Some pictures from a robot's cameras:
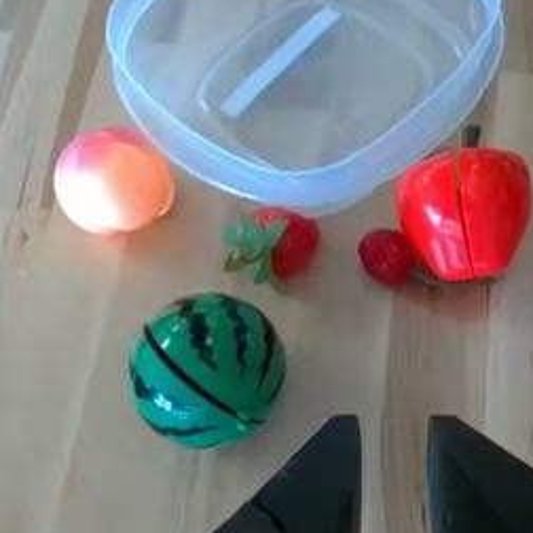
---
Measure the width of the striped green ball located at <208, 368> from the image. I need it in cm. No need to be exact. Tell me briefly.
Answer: Close to 6cm.
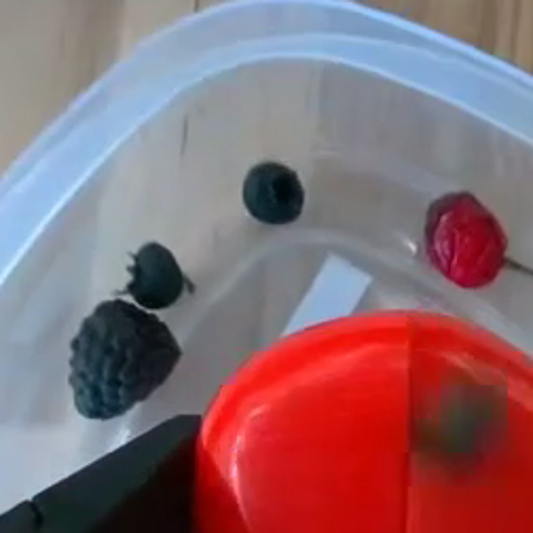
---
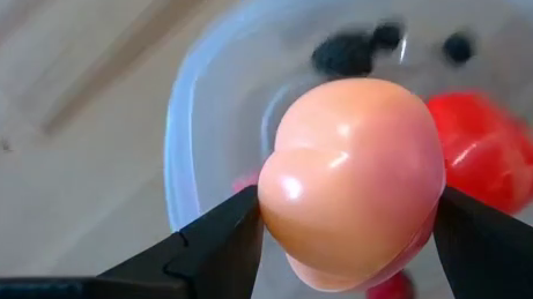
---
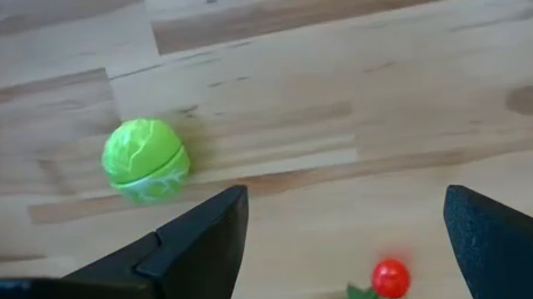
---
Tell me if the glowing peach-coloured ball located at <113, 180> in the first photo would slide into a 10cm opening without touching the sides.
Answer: yes
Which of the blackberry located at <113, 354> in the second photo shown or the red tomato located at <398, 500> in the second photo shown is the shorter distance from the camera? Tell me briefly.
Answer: The red tomato is nearer the lens.
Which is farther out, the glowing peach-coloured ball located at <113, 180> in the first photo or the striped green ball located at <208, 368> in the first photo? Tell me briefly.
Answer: Probably the glowing peach-coloured ball.
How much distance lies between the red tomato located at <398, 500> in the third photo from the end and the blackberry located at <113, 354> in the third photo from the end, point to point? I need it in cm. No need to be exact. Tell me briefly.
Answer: 9cm
